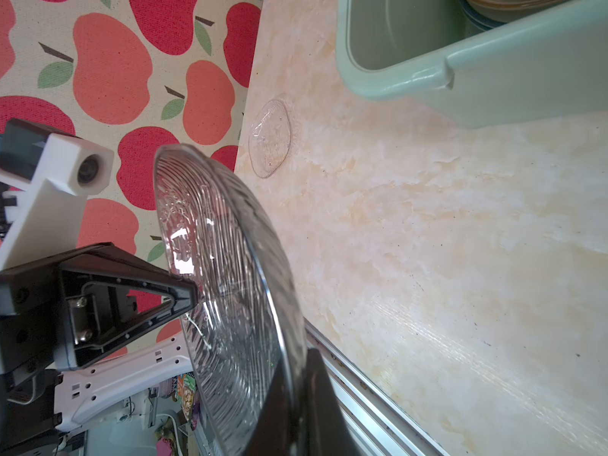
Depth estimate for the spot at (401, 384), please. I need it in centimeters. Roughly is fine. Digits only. 35
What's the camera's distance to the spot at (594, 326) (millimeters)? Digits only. 224
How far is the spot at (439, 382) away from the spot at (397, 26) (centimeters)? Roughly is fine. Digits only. 35
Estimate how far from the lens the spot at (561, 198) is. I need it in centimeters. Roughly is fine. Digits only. 24
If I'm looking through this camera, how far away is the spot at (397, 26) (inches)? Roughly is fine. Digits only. 8
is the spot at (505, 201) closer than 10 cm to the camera no
